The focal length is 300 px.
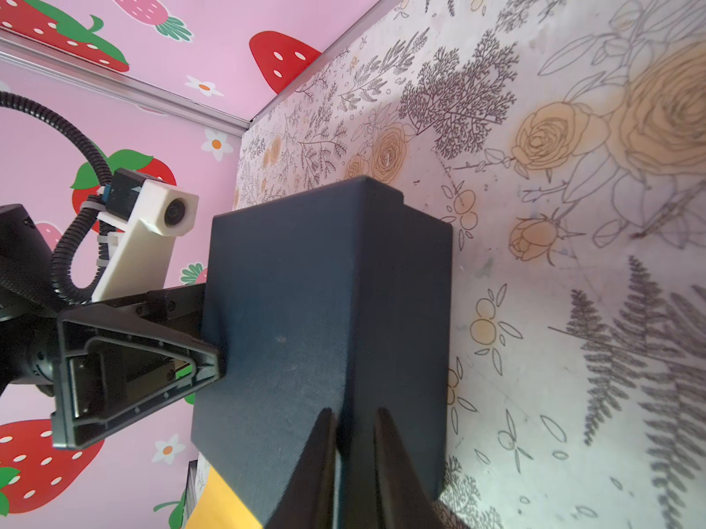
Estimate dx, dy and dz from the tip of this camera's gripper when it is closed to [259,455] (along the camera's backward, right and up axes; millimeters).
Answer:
(-36, -41, -29)

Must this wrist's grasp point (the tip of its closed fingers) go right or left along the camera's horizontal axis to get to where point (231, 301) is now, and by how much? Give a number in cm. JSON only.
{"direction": "left", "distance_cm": 6.7}

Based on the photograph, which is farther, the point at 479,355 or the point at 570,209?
the point at 479,355

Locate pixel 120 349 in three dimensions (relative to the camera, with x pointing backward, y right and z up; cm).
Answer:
(-16.7, -12.9, -4.4)

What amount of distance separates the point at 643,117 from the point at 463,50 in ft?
0.326

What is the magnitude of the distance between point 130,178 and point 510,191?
9.10 inches

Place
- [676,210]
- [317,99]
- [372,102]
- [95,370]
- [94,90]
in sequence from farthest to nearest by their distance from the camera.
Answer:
[94,90] → [317,99] → [372,102] → [95,370] → [676,210]

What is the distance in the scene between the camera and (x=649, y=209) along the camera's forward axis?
0.312ft

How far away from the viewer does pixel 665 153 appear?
3.65 inches

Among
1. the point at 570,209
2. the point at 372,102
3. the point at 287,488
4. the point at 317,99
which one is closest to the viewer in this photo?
the point at 287,488

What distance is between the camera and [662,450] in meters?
0.089

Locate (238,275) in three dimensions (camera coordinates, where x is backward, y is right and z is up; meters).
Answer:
(-0.160, -0.061, -0.005)

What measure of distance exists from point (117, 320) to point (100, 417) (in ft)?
0.152

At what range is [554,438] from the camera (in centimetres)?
11.1

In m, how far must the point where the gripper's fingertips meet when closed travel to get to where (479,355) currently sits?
0.074

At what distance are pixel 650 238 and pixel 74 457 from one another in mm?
876

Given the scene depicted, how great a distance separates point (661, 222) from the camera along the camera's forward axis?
0.092 metres

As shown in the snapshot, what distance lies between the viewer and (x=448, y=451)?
0.147 meters

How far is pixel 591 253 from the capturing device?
107 millimetres

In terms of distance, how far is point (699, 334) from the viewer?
0.084 meters

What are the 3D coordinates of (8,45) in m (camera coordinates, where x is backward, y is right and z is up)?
(-0.453, -0.529, 0.315)

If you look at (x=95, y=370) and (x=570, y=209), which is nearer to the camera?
(x=570, y=209)

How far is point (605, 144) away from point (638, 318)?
58mm

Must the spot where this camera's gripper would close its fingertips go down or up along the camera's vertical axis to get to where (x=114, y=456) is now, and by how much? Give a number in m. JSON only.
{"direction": "down", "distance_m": 0.319}

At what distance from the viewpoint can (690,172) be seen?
8.8cm

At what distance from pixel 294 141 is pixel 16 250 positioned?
0.258m

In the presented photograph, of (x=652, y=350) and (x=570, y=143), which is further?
(x=570, y=143)
